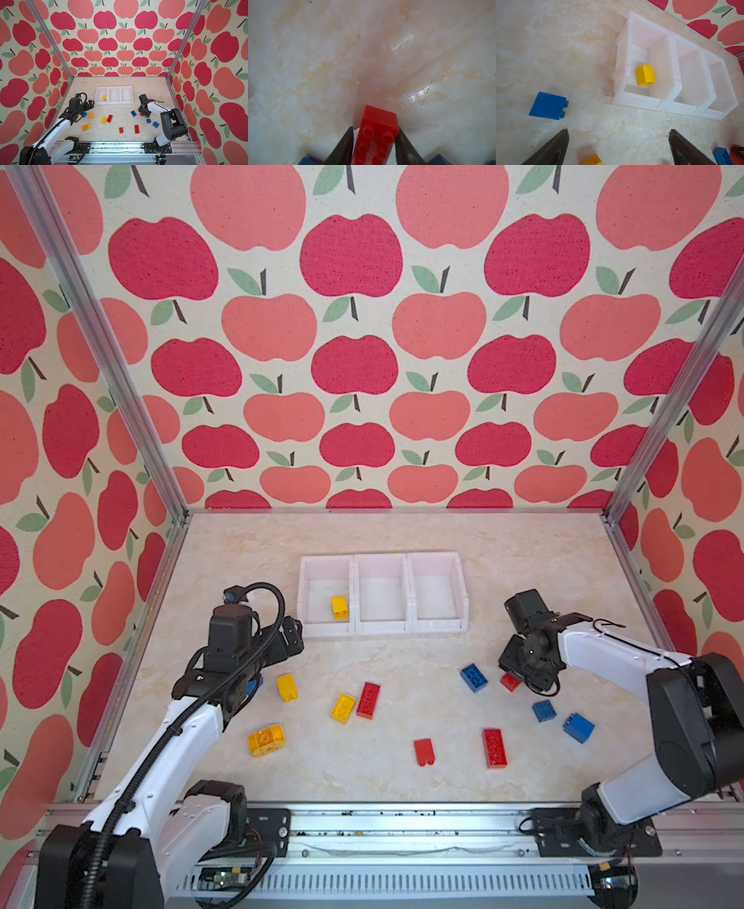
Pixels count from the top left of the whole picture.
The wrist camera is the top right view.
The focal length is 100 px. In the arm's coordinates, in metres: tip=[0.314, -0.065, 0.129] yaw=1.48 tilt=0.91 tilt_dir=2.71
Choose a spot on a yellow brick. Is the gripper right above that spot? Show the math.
Yellow brick: pixel (645, 75)
Where the gripper would land: (592, 127)
Gap right in the picture ≈ 0.109 m
Gap up in the picture ≈ 0.101 m
Picture right, in the arm's axes = (cos(yaw), sin(yaw)) = (cos(1.48), sin(1.48)) = (0.091, 0.996)
Picture up, in the arm's axes = (-sin(yaw), cos(yaw)) = (-0.996, 0.091)
Move = gap right × picture right + gap up × picture up = 0.109 × (0.091, 0.996) + 0.101 × (-0.996, 0.091) = (-0.091, 0.118) m
New position = tip + move = (0.314, -0.065) + (-0.091, 0.118) = (0.223, 0.053) m
Length of the move = √((-0.091)² + 0.118²) = 0.149 m
Lined up (within 0.02 m)? 0.149 ≥ 0.02, so no
